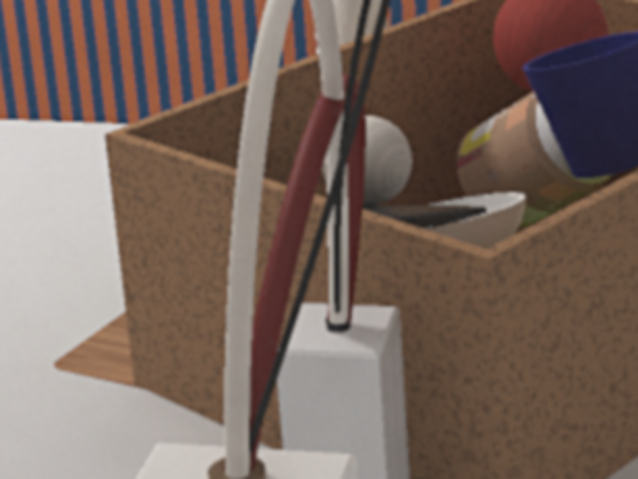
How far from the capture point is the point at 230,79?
1.833m

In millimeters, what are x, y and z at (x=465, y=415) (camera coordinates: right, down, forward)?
(75, 91, 917)

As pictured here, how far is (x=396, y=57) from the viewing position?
1.224 m

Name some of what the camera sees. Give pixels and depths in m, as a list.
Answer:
- cup (599, 102): 1.091 m

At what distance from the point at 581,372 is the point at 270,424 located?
196 mm

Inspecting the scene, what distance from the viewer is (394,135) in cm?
110.0

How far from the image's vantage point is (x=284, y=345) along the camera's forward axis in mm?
698

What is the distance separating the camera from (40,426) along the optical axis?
1094mm

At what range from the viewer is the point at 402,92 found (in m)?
1.238

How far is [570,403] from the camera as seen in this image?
3.111 feet

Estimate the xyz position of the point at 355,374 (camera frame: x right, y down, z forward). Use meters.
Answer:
(0.018, 0.066, 0.872)

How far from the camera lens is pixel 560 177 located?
3.832ft
